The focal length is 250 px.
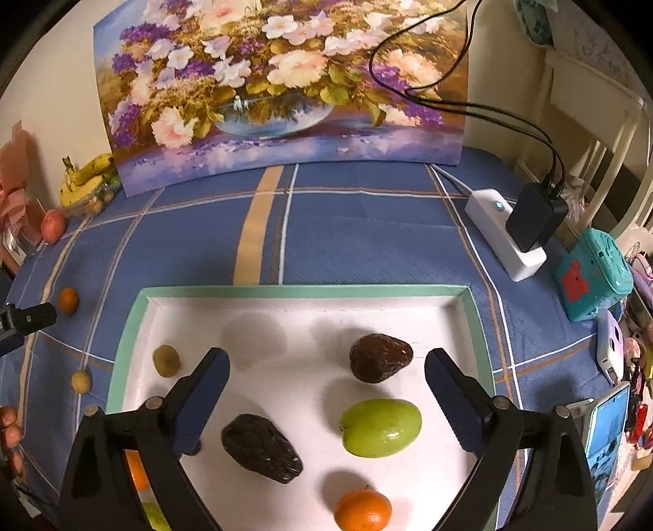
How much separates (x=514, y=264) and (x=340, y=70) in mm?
309

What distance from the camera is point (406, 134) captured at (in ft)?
0.973

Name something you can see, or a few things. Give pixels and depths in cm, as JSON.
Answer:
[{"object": "flower painting", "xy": [286, 82], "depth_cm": 24.8}, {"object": "power strip", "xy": [506, 235], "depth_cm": 21.0}, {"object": "small tan fruit", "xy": [166, 360], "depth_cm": 16.2}, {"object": "tray", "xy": [302, 291], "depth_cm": 18.8}, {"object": "green fruit", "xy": [380, 427], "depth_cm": 12.0}, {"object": "brown fruit", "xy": [380, 358], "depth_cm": 15.1}]

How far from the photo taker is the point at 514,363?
16.3cm

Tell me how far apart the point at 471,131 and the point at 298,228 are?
393 mm

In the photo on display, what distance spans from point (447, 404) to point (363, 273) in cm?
15.0

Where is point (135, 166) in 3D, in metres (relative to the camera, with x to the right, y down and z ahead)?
(-0.328, -0.197, 0.306)

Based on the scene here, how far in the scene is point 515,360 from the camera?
164 mm

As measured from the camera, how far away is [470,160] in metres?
0.343

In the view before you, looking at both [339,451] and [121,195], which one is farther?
[121,195]

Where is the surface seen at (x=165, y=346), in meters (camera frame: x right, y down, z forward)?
(-0.131, 0.054, 0.169)

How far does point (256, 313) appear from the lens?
8.00 inches

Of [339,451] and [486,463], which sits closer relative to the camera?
[486,463]

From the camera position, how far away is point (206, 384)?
0.272ft

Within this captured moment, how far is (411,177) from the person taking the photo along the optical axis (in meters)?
0.306

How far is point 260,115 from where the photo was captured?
0.280m

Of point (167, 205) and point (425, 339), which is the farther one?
point (167, 205)

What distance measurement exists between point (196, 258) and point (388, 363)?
8.34 inches
